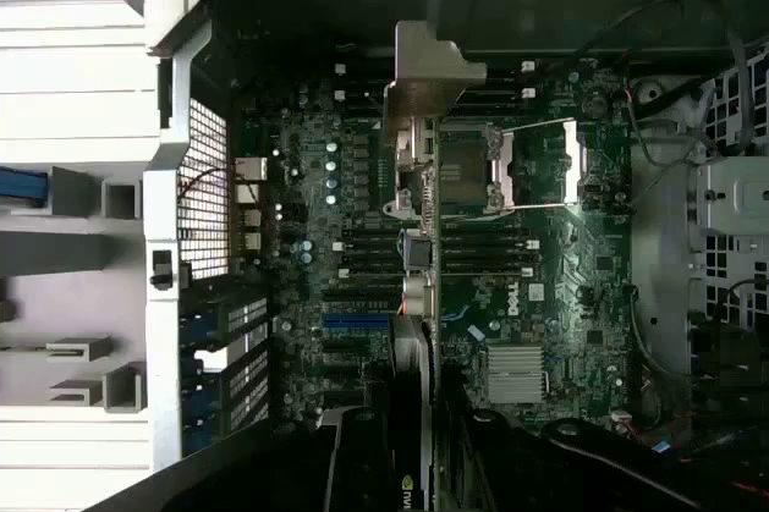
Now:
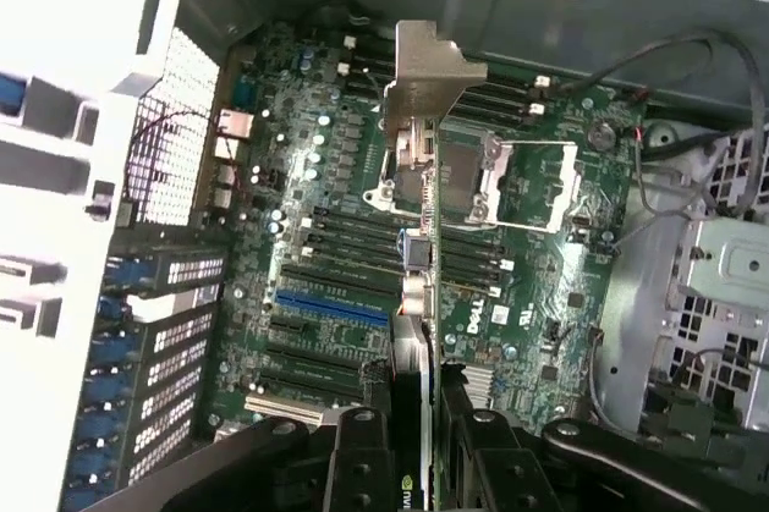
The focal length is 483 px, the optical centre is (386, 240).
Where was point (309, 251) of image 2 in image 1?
[346, 272]
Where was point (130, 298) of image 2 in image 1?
[198, 353]
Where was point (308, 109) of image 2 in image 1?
[314, 140]
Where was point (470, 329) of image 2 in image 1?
[510, 312]
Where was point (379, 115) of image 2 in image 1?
[382, 129]
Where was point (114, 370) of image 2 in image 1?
[199, 422]
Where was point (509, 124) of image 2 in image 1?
[505, 112]
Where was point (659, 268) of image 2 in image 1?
[674, 216]
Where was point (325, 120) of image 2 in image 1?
[333, 146]
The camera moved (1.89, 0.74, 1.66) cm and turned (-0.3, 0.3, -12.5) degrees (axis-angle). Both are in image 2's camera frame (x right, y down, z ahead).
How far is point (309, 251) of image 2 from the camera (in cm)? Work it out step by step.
Match in image 1: (346, 272)
Lens distortion: small
Corrected for the turn = (346, 272) rotated by (0.3, -0.3, 12.5) degrees = (338, 260)
Shift in x = 338 − 309 = 29 px
Pixels from centre = 338 − 386 = -48 px
Depth = (focal length × move right − pixels from centre × move ahead) ÷ shift = (483 × 1.89 − (-48) × 1.66) ÷ 29 = (912.87 − (-79.68)) ÷ 29 = 992.55 ÷ 29 = 34.2 cm
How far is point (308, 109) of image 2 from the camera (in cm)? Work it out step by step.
Match in image 1: (314, 140)
Lens distortion: small
Corrected for the turn = (314, 140) rotated by (0.3, -0.3, 12.5) degrees = (335, 124)
Shift in x = 335 − 308 = 27 px
Pixels from centre = 335 − 386 = -51 px
Depth = (focal length × move right − pixels from centre × move ahead) ÷ shift = (483 × 1.89 − (-51) × 1.66) ÷ 27 = (912.87 − (-84.66)) ÷ 27 = 997.53 ÷ 27 = 36.9 cm
